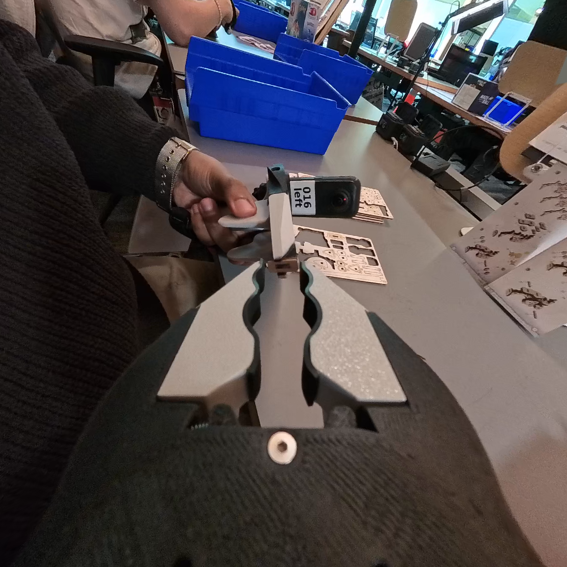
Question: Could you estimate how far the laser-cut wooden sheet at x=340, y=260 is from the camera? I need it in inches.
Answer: The depth is 12.8 inches.

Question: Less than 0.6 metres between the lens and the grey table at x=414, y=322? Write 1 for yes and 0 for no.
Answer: 1

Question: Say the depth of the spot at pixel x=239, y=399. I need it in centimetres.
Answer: About 7.1 centimetres.

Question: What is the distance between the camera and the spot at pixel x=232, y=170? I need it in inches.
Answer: I'd estimate 15.8 inches.

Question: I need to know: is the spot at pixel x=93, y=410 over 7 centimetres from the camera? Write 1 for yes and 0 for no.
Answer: 1

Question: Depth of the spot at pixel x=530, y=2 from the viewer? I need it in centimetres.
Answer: Somewhere near 381.2 centimetres.

